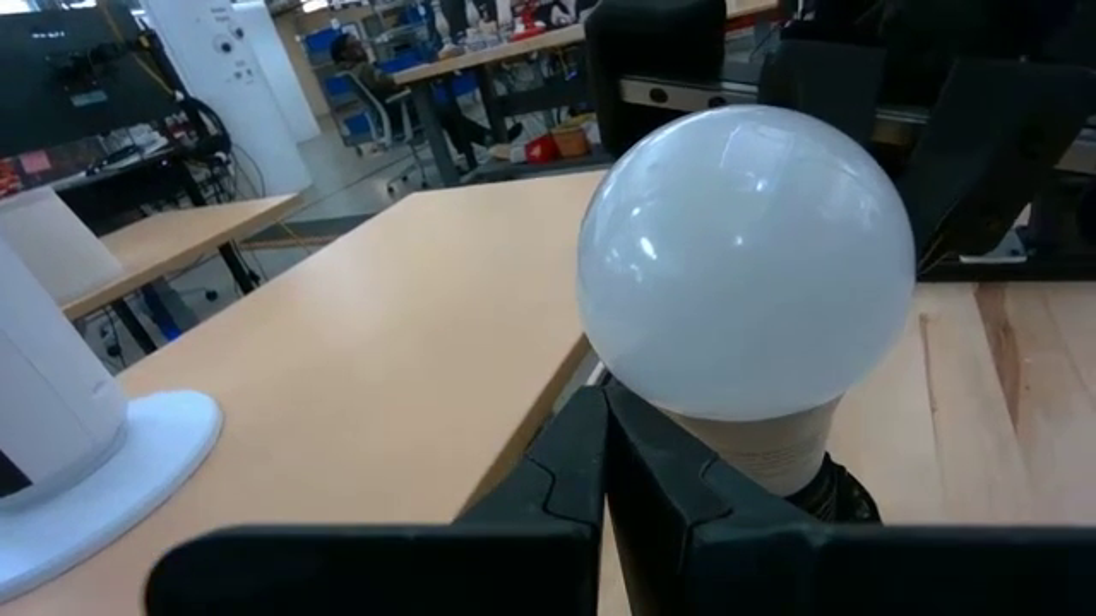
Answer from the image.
From the lens, the bulb seen at (x=747, y=266) is about 10.6 centimetres away.
The bulb seen at (x=747, y=266) has a width of 7.0 centimetres.
